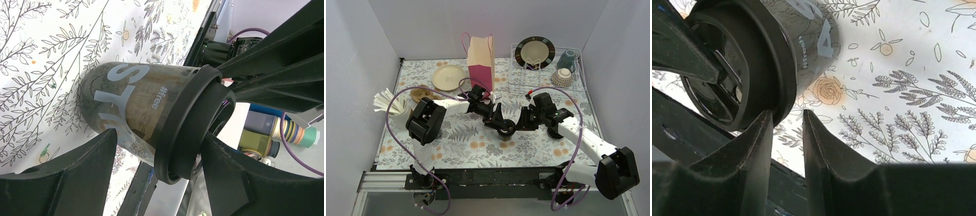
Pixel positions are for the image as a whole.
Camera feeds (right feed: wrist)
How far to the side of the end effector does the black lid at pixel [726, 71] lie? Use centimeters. Maybe 3.4 centimeters left.
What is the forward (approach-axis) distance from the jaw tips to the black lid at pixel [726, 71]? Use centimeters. The black lid at pixel [726, 71] is 2.1 centimeters ahead.
